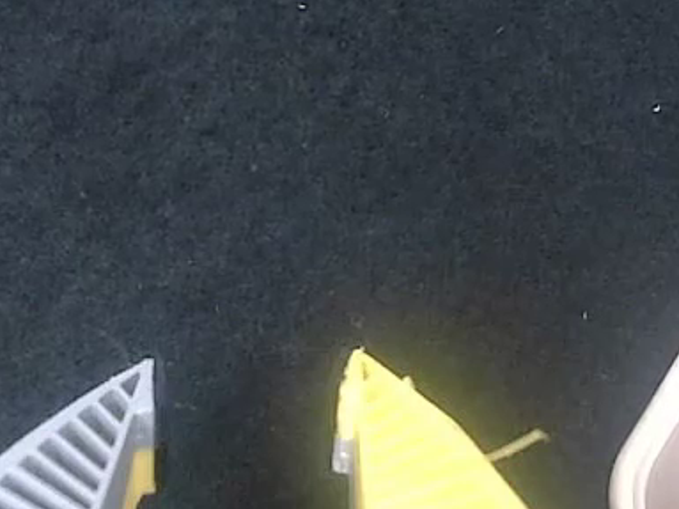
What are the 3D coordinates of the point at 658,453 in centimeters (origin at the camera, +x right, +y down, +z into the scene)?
(6.7, 4.2, 17.9)

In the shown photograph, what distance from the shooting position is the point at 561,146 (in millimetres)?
201

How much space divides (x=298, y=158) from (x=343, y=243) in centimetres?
2.2

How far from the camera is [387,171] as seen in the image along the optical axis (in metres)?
0.188

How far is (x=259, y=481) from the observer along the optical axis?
16.5cm

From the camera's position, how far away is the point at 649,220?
202 millimetres

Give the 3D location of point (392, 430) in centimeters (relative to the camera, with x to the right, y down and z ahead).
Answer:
(0.8, 2.6, 12.2)

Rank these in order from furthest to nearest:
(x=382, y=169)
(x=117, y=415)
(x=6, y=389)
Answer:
(x=382, y=169) → (x=6, y=389) → (x=117, y=415)

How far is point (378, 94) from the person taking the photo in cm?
19.2

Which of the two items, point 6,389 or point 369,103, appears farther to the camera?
point 369,103

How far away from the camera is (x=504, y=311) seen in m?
0.187

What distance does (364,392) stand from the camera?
0.435ft

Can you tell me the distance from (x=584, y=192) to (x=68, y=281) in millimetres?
121

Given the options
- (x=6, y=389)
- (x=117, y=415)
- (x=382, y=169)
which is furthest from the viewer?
(x=382, y=169)

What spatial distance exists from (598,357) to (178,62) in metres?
0.116

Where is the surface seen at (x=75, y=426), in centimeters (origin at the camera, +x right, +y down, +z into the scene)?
(-3.8, 2.5, 11.1)

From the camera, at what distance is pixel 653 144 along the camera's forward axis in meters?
0.207

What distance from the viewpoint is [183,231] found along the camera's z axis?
0.568 ft

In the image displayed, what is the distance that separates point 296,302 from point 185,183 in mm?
36

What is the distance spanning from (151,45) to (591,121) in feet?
0.350

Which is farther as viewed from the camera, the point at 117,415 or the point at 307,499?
the point at 307,499

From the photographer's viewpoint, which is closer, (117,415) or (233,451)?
(117,415)

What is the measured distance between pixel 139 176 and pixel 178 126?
0.015 metres
